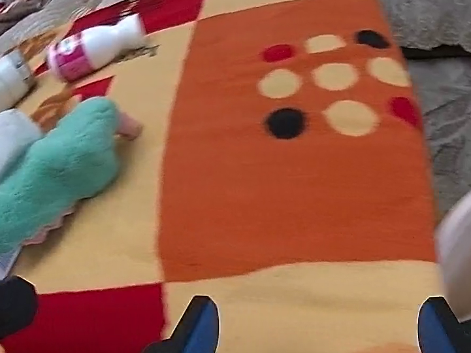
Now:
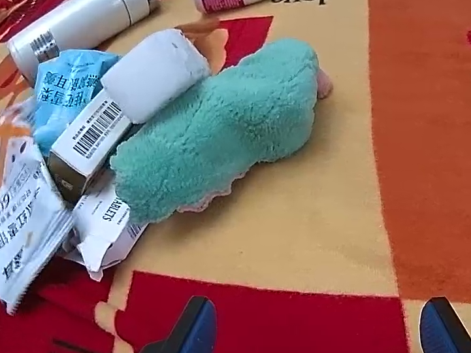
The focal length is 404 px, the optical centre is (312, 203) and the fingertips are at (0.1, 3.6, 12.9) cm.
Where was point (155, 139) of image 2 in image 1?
out of view
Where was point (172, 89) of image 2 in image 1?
[6, 156]
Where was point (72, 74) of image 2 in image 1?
out of view
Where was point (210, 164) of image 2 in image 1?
[37, 205]
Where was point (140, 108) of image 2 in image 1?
out of view
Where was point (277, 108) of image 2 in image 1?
[74, 155]
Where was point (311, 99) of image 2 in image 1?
[105, 142]
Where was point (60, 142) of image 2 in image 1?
out of view
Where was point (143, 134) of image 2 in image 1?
out of view
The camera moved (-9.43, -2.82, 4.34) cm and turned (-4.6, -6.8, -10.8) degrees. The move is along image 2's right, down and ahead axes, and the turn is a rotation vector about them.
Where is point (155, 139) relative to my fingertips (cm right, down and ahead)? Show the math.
In image 1: out of view, so can't triangulate
Estimated depth ≈ 17.4 cm
Right of the camera ≈ -7.2 cm
Down from the camera ≈ -2.9 cm
From the fingertips = (right, down, depth) - fingertips = (-7.2, -2.9, 17.4) - (0.1, 3.6, 12.9) = (-7.3, -6.5, 4.5) cm
Between the fingers? no
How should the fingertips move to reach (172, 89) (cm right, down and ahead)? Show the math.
In image 1: (6, 156)
Lens distortion: too large to triangulate
Estimated depth ≈ 17.3 cm
Right of the camera ≈ -6.5 cm
Down from the camera ≈ -5.3 cm
From the fingertips = (right, down, depth) - fingertips = (-6.5, -5.3, 17.3) - (0.1, 3.6, 12.9) = (-6.6, -8.9, 4.4) cm
Between the fingers? no
